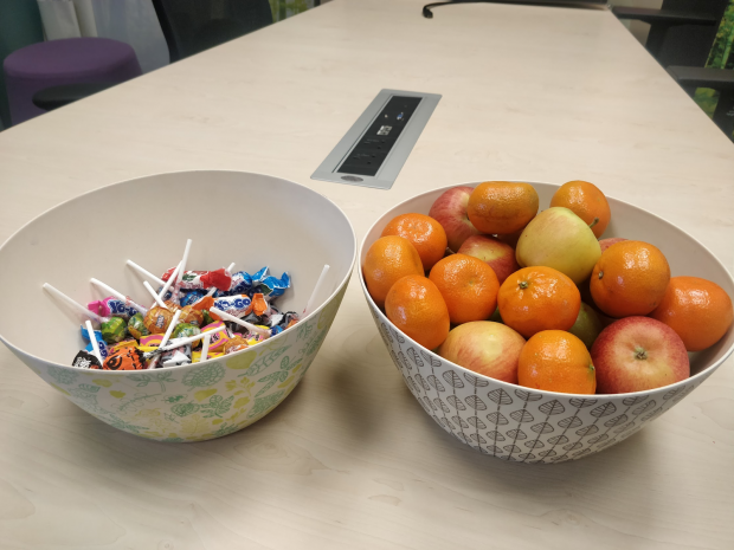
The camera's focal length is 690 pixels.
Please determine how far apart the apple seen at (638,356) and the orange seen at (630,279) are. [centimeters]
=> 6.0
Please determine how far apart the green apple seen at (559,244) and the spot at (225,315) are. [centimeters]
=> 30.2
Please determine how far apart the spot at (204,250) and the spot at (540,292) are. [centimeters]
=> 38.4
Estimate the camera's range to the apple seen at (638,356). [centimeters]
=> 49.8
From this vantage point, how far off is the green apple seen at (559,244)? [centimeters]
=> 55.9
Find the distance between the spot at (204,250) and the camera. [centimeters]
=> 74.4
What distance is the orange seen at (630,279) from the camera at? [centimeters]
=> 52.1
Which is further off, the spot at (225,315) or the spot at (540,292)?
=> spot at (225,315)
